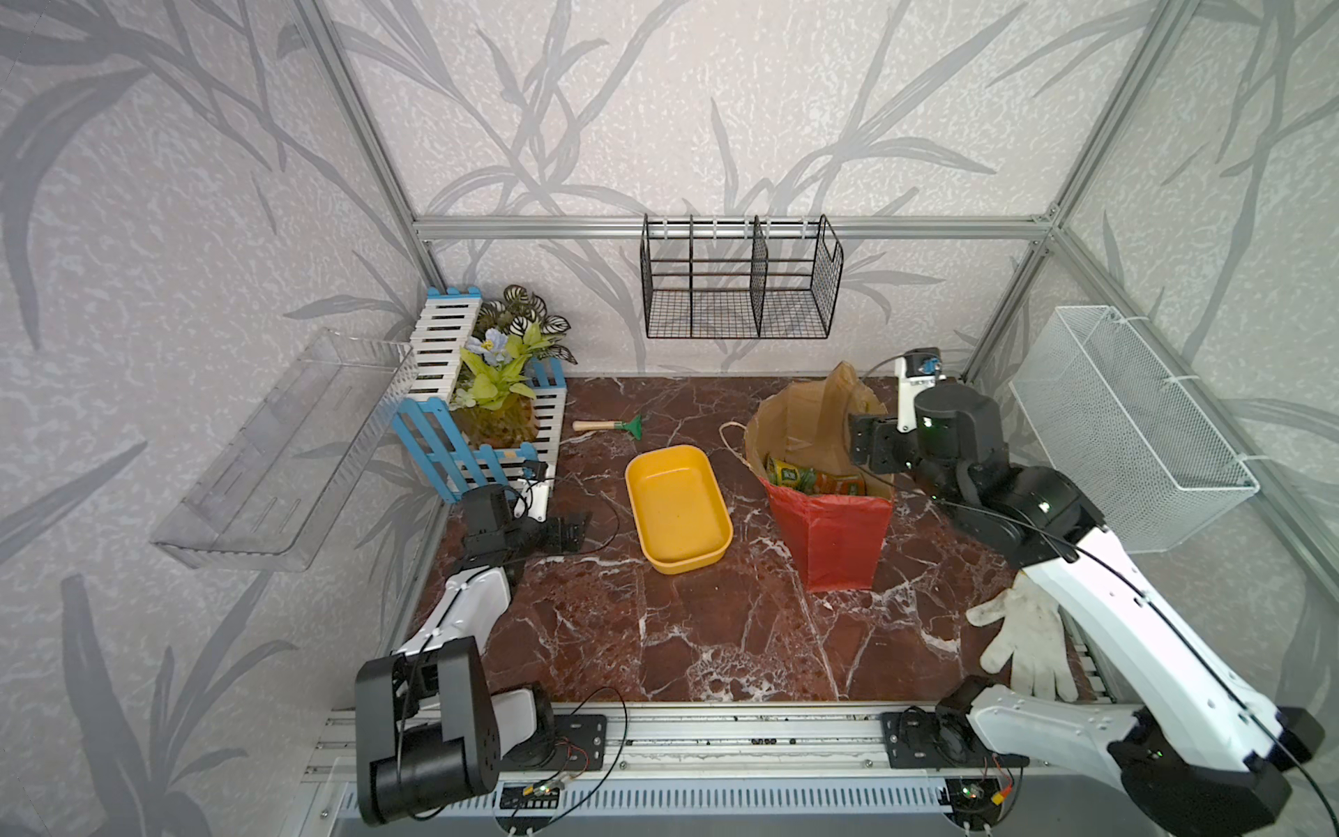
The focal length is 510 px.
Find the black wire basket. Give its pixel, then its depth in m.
(699, 277), 1.076 m
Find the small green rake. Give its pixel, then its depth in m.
(636, 427), 1.161 m
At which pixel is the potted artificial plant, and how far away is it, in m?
(498, 404), 0.923 m
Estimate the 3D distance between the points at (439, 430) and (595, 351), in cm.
45.0
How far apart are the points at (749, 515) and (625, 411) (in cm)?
38.1
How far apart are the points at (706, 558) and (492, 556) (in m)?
0.360
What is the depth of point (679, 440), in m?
1.120
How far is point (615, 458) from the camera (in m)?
1.092
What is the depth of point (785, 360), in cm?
124.5
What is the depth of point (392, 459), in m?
0.936
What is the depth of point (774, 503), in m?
0.790
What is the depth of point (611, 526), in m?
0.988
